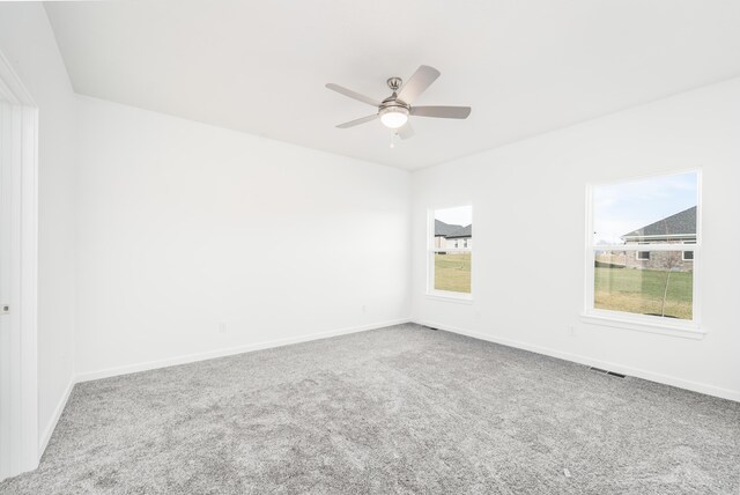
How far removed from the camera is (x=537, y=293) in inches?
162

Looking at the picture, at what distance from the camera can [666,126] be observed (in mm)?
3105

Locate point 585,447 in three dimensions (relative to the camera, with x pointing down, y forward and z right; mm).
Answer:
(1270, 2111, 1373)

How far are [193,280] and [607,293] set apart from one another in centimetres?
460

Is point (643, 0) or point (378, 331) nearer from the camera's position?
point (643, 0)

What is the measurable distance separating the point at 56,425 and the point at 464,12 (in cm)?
386

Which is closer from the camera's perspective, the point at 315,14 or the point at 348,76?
the point at 315,14

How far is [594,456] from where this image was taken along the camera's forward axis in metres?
2.02

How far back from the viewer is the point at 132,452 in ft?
6.66

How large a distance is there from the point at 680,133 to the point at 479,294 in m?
2.75

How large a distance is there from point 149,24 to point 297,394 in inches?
115

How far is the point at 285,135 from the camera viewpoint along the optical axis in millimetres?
4137

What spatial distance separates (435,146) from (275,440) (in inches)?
151

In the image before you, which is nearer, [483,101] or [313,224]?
[483,101]

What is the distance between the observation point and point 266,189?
424 cm

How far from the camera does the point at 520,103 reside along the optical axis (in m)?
3.23

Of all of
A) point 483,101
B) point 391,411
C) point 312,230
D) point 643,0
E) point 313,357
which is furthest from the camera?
point 312,230

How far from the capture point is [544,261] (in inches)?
159

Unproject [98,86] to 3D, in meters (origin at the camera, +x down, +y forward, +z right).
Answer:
(-1.43, 2.94, -2.40)

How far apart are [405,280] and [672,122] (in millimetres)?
3885

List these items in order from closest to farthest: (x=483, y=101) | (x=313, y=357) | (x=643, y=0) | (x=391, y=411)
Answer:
(x=643, y=0) → (x=391, y=411) → (x=483, y=101) → (x=313, y=357)

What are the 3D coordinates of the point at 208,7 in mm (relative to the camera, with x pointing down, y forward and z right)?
(-1453, 2008, -977)

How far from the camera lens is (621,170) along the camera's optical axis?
342 centimetres
